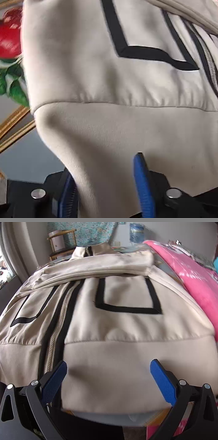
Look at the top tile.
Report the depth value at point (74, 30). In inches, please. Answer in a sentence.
Point (74, 30) appears at a camera distance of 6.1 in.
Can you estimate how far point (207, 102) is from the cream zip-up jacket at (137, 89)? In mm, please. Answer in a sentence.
The straight-line distance between the cream zip-up jacket at (137, 89) and point (207, 102) is 99 mm.
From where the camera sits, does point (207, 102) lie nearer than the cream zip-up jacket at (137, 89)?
no
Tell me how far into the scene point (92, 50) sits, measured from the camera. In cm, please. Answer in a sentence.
Point (92, 50) lies at roughly 15.2 cm from the camera.
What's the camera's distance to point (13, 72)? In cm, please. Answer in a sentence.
Point (13, 72) is at a depth of 12.3 cm.
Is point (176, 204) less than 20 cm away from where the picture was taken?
yes
